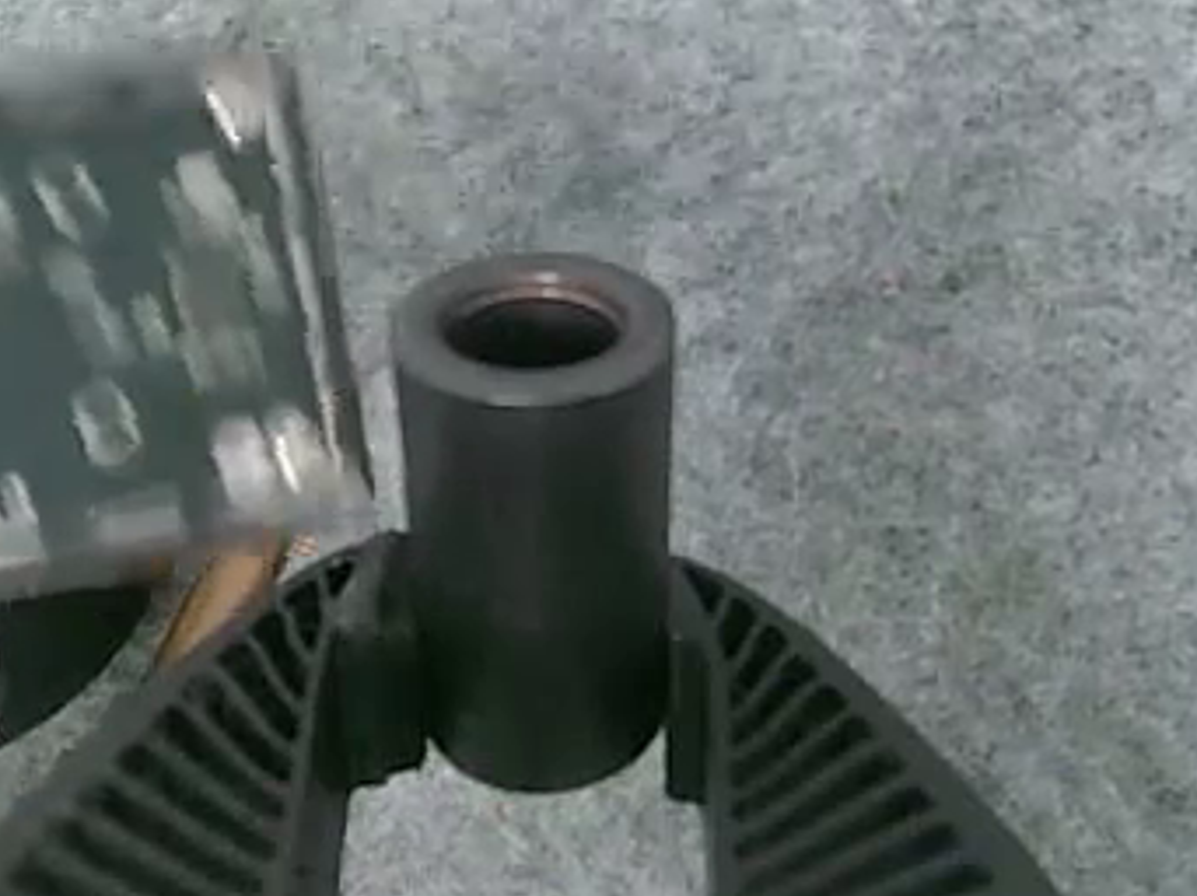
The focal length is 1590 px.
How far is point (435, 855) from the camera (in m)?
0.22
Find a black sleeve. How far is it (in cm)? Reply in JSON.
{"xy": [533, 491], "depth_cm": 11.0}
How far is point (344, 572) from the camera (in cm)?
12.9
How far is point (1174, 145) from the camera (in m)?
0.24
